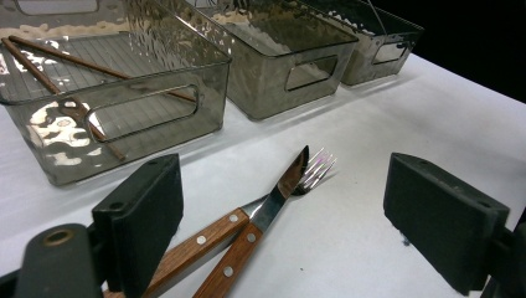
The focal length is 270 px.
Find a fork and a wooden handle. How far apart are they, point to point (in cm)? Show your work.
Fork: at (189, 253), depth: about 16.8 cm
Wooden handle: at (216, 286), depth: about 15.7 cm
Difference in the image plane: about 2.4 cm
Depth difference = 16.8 - 15.7 = 1.1 cm
Straight-line distance = sqrt(difference in the image plane^2 + depth difference^2) = sqrt(2.4^2 + 1.1^2) = 2.6 cm
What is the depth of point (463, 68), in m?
0.592
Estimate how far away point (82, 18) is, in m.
0.356
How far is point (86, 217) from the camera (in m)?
0.184
